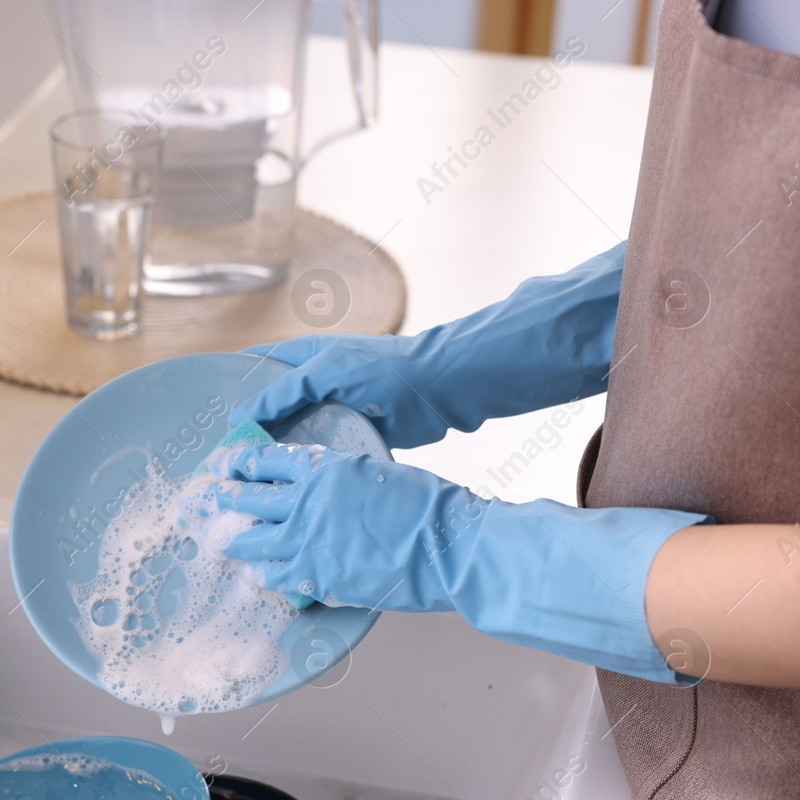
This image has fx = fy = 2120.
What is the distance between the drinking glass of water @ (103, 217) and the blue rubber glove @ (448, 552), measured point to point?
=> 0.51 meters
Estimate the distance from the camera to the blue rubber glove @ (448, 552).
=> 1.09 meters
distance from camera to the drinking glass of water @ (103, 217)?
=> 1.51 meters
Give me the direct distance from the woven round placemat @ (174, 326) to the green sponge @ (250, 438).
=> 0.43 meters
distance from camera to the green sponge @ (250, 438)?
=> 1.17 meters
In this picture, how far from the camera is the woven round placemat @ (174, 326)?
=> 1.59 meters
Between the surface at (503, 128) and the surface at (773, 742), what's closest to the camera?
=> the surface at (773, 742)
